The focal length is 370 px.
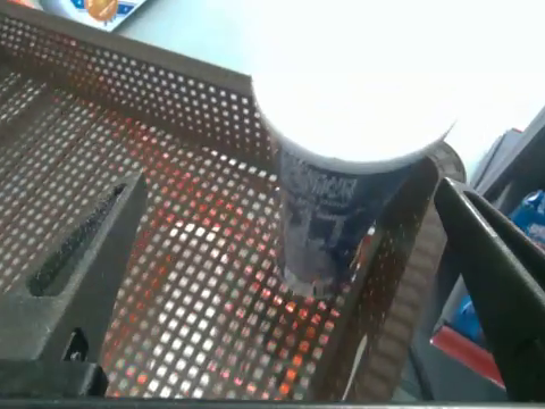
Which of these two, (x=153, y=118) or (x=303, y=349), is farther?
(x=153, y=118)

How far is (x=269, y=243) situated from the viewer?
0.334m

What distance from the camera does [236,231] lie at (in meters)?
0.346

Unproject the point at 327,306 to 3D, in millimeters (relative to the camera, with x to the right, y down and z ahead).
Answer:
(45, 84, 305)

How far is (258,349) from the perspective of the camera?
297 mm

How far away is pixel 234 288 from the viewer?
0.320 meters

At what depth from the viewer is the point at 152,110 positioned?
394 mm

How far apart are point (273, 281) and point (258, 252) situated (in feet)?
0.096

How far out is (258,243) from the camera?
337 mm

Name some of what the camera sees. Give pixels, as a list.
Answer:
- chips can (334, 216)
- lid (352, 68)

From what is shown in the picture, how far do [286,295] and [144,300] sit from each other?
0.410 feet

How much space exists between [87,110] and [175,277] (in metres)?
0.235

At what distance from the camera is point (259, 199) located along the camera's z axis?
0.357m

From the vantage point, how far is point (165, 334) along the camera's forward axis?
0.307 metres

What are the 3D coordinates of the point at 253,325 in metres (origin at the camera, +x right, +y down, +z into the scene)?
(-0.016, 0.100, 0.306)

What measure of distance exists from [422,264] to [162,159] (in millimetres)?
274
